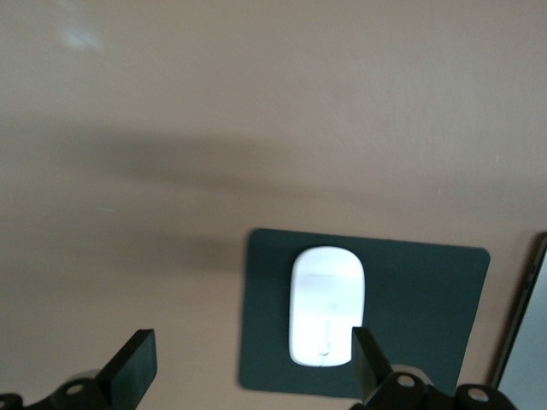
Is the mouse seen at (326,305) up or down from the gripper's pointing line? Down.
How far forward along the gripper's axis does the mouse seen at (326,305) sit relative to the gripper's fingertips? Approximately 4.3 in.
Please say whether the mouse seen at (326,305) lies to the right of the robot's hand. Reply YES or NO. YES.
